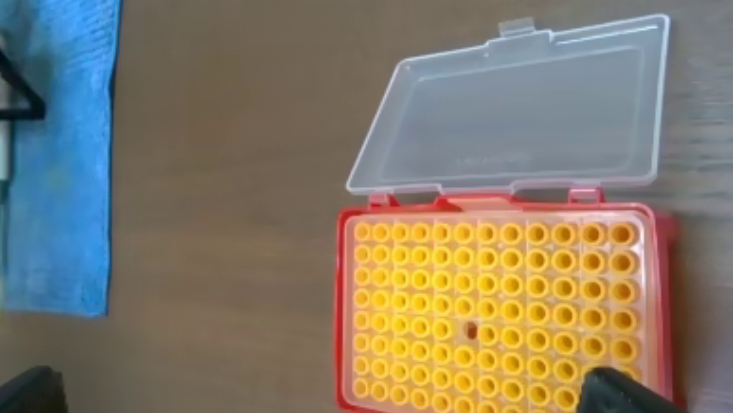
By my estimate, the spot at pixel x=559, y=35 is 271 millimeters from the camera.
In this image, the depth of the spot at pixel x=514, y=89 is roughly 275 millimeters.
The camera depth at the spot at pixel x=491, y=17 is 297 millimeters.
The camera sees the spot at pixel x=184, y=40 at a depth of 421 millimeters.
The camera is separated from the spot at pixel x=332, y=349 by 338 millimeters.
The camera depth at the spot at pixel x=389, y=292 is 253 millimeters.
The distance between the camera and the spot at pixel x=317, y=205 comes out to 349 millimeters.
